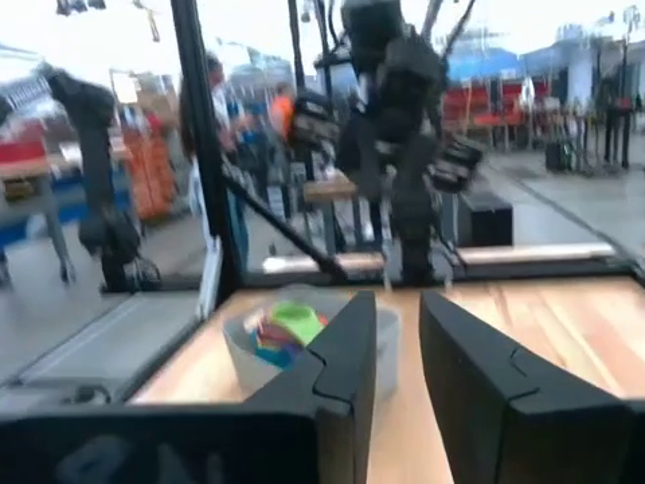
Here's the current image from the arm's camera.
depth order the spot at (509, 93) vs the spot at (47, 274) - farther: spot at (509, 93)
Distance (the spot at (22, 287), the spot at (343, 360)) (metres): 4.6
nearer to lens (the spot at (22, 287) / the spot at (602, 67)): spot at (22, 287)
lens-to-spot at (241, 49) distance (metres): 4.5
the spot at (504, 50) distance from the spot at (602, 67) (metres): 1.2
